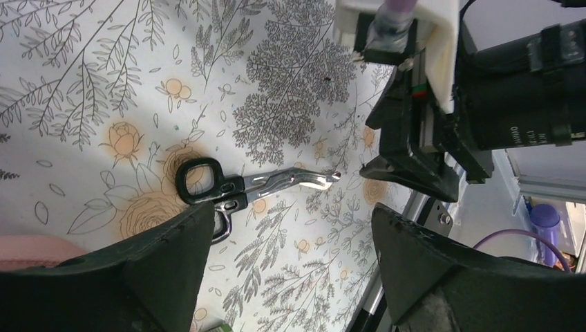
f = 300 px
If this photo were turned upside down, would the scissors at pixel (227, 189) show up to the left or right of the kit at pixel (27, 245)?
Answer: Left.
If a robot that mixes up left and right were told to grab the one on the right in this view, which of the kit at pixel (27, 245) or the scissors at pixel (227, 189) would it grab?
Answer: The kit.
